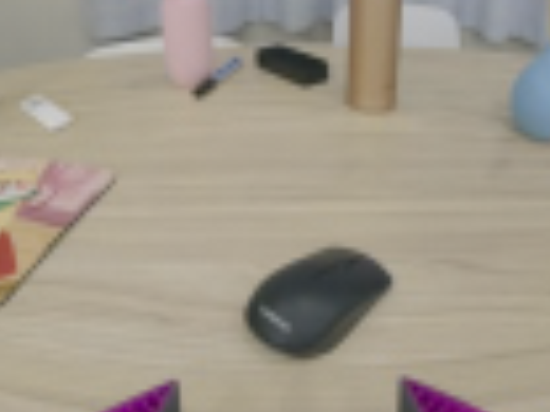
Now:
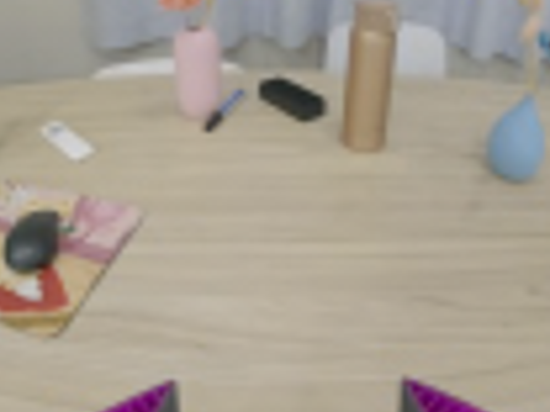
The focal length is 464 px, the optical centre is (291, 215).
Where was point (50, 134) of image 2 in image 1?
[29, 107]
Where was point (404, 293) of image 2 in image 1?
[424, 256]
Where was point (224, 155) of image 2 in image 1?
[214, 119]
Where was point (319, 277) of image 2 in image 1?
[318, 238]
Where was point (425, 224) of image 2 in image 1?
[446, 182]
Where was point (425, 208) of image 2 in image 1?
[445, 166]
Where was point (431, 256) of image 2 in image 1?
[454, 215]
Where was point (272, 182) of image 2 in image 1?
[266, 142]
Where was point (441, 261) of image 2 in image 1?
[468, 221]
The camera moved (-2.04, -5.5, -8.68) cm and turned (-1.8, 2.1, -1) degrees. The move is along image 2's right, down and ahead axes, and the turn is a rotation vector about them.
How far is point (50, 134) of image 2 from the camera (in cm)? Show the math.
In image 1: (29, 107)
Lens distortion: too large to triangulate
Estimated depth ≈ 66.3 cm
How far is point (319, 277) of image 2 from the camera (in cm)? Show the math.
In image 1: (318, 238)
Lens distortion: small
Corrected for the turn = (318, 238) rotated by (1.8, -2.1, 1) degrees = (301, 224)
Parallax in y = 224 − 277 = -53 px
Pixels from centre = 224 − 215 = 9 px
Depth = (focal length × move down − pixels from centre × move ahead) ÷ parallax = (464 × (-5.5) − 9 × (-8.68)) ÷ (-53) = (-2552 − (-78.12)) ÷ (-53) = -2473.88 ÷ (-53) = 46.7 cm
